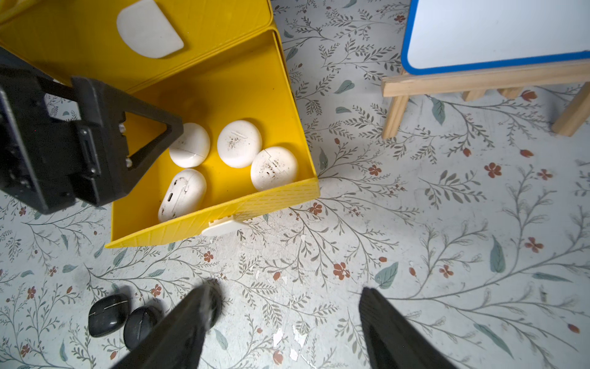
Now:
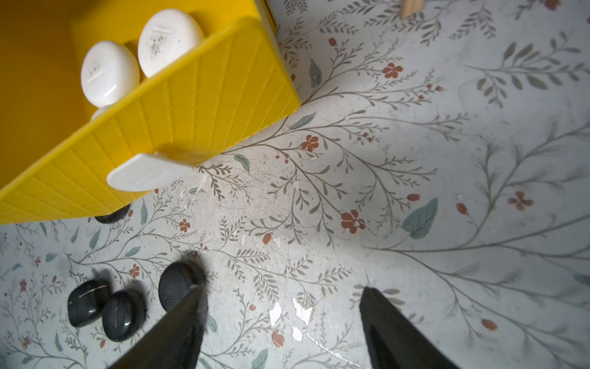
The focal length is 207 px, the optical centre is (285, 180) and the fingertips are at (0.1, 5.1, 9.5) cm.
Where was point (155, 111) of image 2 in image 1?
[249, 202]
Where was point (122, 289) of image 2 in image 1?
[143, 306]
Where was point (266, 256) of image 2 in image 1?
[275, 290]
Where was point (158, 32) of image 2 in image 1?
[235, 135]
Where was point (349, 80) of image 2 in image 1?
[346, 170]
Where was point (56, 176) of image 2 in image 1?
[173, 227]
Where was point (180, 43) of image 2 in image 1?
[249, 145]
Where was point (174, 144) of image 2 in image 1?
[244, 212]
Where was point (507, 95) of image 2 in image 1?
[441, 202]
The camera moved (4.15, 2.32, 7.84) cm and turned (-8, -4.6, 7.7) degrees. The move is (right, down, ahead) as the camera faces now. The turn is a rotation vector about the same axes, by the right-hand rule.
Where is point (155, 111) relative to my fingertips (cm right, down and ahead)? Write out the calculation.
Same point in image 1: (249, 202)
Lens distortion: small
Without the rotation = (249, 202) rotated by (8, 4.6, -7.7) degrees = (267, 176)
Parallax in x = 267 - 155 = 112 px
Pixels from centre = 267 - 285 = -18 px
Depth = (focal length * move right - pixels from centre * move ahead) / parallax = (207 * 4.15 - (-18) * 7.84) / 112 = (859.05 - (-141.12)) / 112 = 1000.17 / 112 = 8.9 cm
Right of the camera ~ -5.6 cm
Down from the camera ~ -2.8 cm
Offset = (right, down, depth) - fingertips = (-5.6, -2.8, 8.9) - (0.1, 5.1, 9.5) = (-5.7, -7.9, -0.6) cm
Between the fingers? no
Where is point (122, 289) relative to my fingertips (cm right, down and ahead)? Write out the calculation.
Same point in image 1: (143, 306)
Lens distortion: small
Without the rotation = (143, 306) rotated by (8, 4.6, -7.7) degrees = (189, 279)
Parallax in x = 189 - 122 = 67 px
Pixels from centre = 189 - 285 = -96 px
Depth = (focal length * move right - pixels from centre * move ahead) / parallax = (207 * 4.15 - (-96) * 7.84) / 67 = (859.05 - (-752.64)) / 67 = 1611.69 / 67 = 24.1 cm
Right of the camera ~ -19.0 cm
Down from the camera ~ 11.8 cm
Offset = (right, down, depth) - fingertips = (-19.0, 11.8, 24.1) - (0.1, 5.1, 9.5) = (-19.1, 6.7, 14.6) cm
Between the fingers? no
